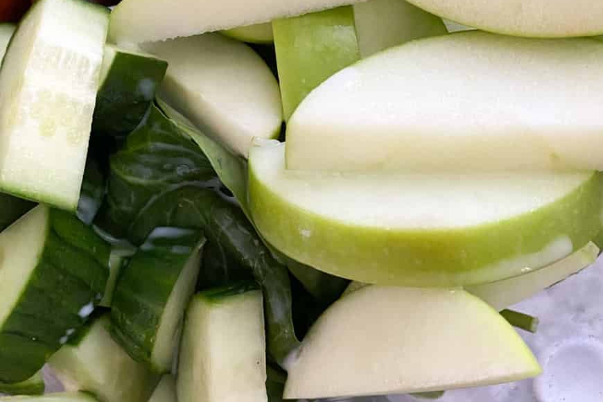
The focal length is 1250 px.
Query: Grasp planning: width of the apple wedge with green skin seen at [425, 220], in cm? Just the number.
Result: 2.0
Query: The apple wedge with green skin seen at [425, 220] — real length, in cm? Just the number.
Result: 6.5
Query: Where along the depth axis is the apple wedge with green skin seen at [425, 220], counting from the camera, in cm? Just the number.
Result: 23.0
